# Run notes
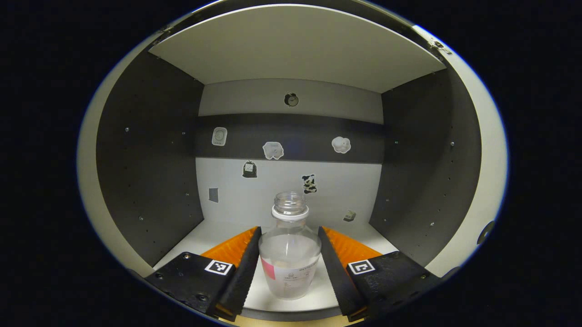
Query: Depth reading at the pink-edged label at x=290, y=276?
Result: 96 millimetres
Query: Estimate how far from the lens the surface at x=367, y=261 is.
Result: 66 millimetres
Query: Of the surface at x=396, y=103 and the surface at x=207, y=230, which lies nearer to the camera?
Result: The surface at x=396, y=103
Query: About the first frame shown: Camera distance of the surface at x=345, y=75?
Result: 250 millimetres
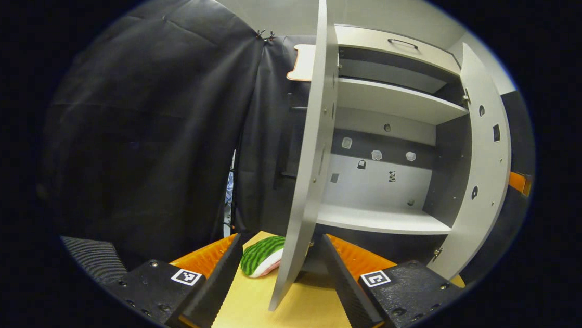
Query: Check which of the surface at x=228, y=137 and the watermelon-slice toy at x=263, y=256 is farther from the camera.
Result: The surface at x=228, y=137
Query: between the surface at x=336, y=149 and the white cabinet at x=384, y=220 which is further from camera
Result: The surface at x=336, y=149
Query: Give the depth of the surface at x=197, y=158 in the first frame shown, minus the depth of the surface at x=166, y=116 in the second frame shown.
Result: -63 millimetres
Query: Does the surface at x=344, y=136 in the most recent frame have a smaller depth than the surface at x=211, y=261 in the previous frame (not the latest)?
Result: No
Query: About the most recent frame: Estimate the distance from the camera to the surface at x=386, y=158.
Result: 598 millimetres
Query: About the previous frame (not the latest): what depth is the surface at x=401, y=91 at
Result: 214 millimetres
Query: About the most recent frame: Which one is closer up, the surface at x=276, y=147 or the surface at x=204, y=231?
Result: The surface at x=204, y=231
